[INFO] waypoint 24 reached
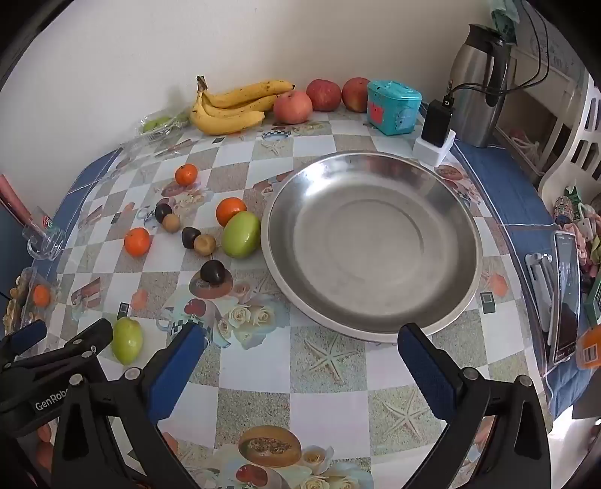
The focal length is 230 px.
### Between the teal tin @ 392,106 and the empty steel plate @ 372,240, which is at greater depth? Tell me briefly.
The more distant is the teal tin.

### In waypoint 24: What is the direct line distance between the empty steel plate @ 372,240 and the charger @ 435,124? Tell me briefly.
approx 21.1 centimetres

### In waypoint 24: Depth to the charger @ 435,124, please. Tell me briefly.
24.7 centimetres, roughly.

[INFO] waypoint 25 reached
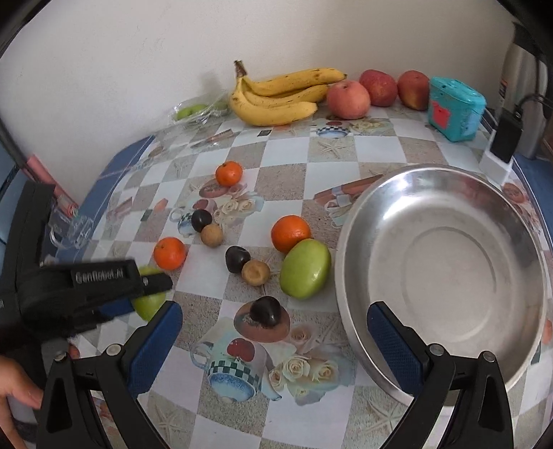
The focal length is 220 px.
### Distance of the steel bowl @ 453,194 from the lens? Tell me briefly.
It's roughly 18.1 centimetres from the lens.

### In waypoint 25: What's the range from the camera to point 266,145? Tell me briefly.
It's roughly 32.2 centimetres from the lens.

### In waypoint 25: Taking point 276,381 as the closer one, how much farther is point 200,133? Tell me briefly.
by 28.9 centimetres

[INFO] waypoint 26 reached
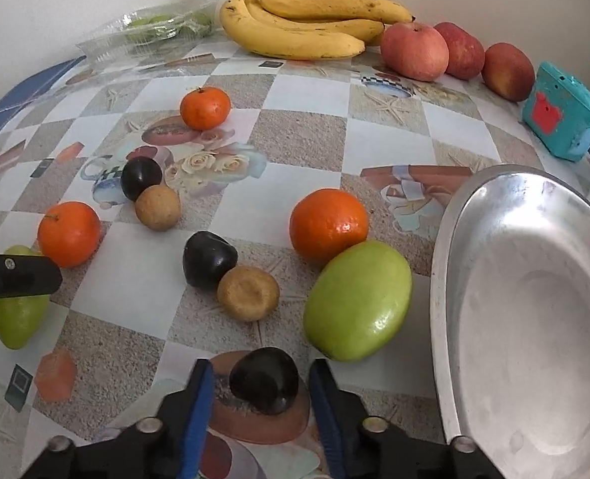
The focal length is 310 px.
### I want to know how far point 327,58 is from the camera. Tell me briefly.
Point 327,58 sits about 27.8 centimetres away.

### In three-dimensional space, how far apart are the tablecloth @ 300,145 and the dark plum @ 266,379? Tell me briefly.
I'd say 15.0 centimetres.

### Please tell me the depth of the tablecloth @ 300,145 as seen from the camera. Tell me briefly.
20.0 centimetres or so.

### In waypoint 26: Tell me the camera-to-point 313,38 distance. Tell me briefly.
I'd say 26.2 centimetres.

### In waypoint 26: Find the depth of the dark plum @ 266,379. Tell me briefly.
10.2 centimetres from the camera.

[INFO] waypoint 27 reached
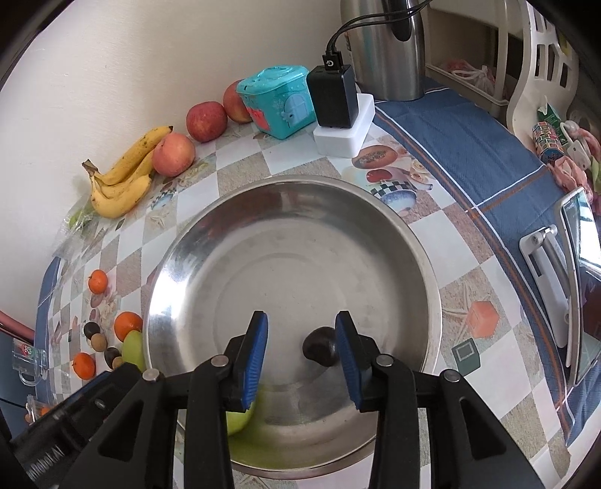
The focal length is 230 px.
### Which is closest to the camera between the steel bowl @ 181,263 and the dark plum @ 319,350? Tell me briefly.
the dark plum

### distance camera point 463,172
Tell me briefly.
Maybe 18.4 centimetres.

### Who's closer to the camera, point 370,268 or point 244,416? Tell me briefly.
Point 244,416 is in front.

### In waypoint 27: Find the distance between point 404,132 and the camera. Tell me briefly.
Close to 22.9 centimetres.

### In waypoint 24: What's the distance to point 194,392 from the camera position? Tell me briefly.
Estimated at 17.3 centimetres.

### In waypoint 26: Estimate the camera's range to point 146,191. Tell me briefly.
Around 14.9 centimetres.

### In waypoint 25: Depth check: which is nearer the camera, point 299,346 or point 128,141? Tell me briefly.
Point 299,346 is in front.

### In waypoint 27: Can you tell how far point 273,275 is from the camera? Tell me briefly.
Roughly 19.0 centimetres.

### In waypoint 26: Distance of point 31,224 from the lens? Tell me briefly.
16.7 centimetres or so.

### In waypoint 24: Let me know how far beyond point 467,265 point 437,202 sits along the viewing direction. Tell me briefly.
5.2 centimetres, approximately.

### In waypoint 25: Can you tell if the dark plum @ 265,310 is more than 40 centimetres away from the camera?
No

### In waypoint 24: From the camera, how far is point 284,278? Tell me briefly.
Approximately 19.3 centimetres.

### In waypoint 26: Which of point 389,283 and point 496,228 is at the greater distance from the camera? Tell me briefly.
It would be point 496,228.

